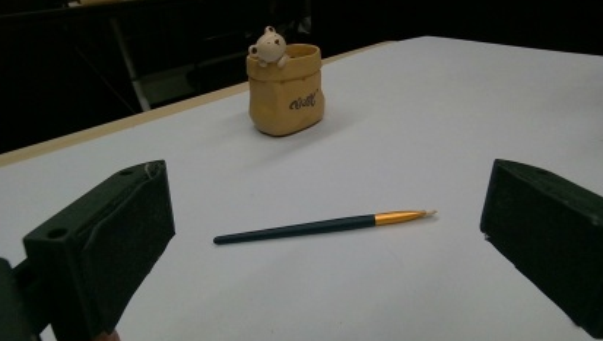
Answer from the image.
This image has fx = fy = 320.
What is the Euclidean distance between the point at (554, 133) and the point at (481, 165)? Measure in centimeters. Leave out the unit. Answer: 10.1
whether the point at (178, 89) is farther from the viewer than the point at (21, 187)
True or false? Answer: True.
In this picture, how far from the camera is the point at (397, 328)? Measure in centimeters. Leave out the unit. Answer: 15.4
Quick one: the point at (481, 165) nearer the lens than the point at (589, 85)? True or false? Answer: True.
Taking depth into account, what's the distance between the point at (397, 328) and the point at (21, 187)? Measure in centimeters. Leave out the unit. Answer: 34.3
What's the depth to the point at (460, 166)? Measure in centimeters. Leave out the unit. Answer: 26.2
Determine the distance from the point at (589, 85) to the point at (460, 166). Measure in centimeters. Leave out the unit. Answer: 27.1
